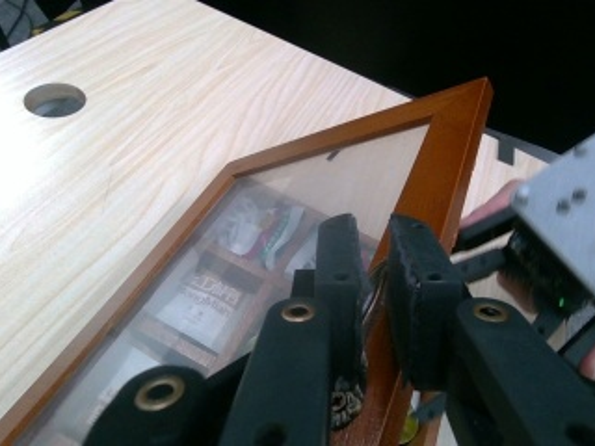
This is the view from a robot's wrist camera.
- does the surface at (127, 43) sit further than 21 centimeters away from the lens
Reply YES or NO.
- YES
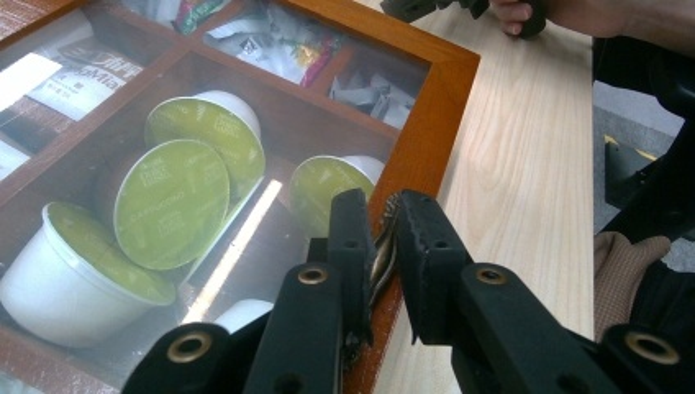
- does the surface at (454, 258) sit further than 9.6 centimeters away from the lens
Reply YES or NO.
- NO
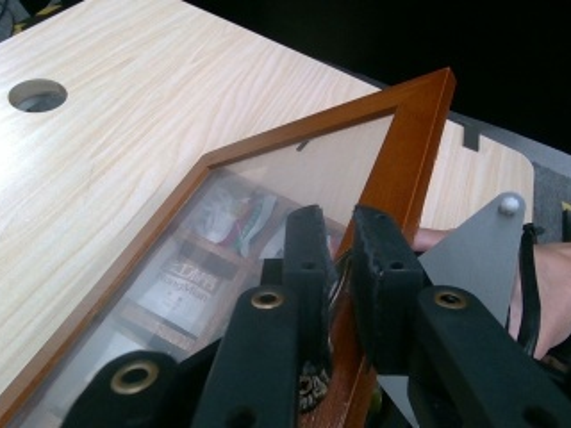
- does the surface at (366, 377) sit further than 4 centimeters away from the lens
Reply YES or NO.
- YES
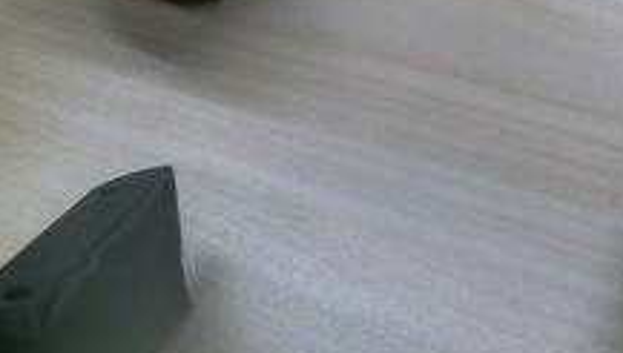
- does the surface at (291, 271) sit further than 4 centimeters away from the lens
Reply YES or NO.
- YES
